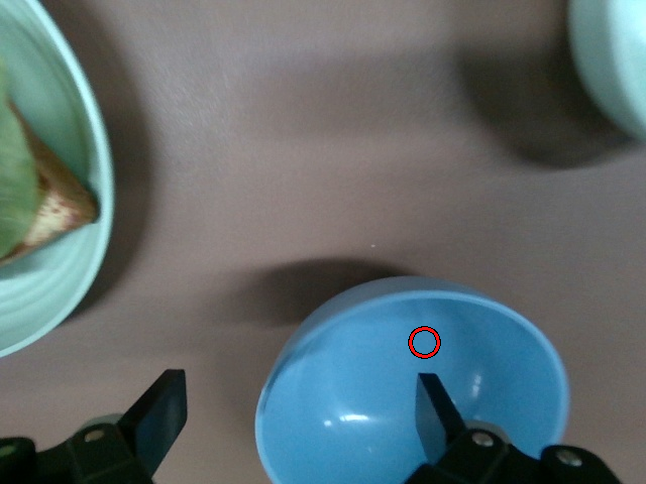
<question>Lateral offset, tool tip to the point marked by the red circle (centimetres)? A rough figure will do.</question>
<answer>Right: 6 cm</answer>
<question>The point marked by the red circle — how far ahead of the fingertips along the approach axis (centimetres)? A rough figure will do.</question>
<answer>~5 cm</answer>
